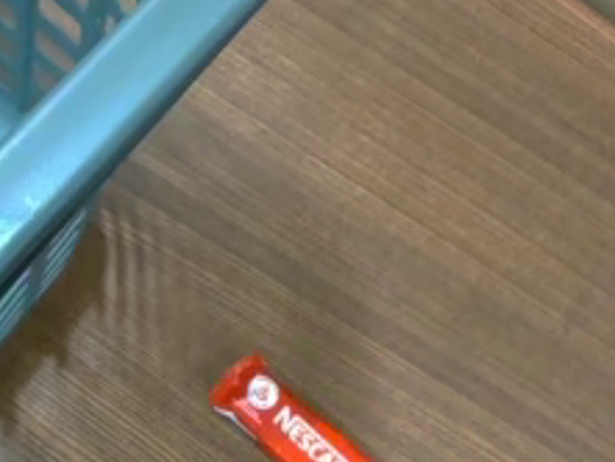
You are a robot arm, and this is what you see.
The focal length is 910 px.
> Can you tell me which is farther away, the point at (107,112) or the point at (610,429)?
The point at (610,429).
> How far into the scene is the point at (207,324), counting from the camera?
435 millimetres.
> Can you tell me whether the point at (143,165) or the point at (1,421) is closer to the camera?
The point at (1,421).
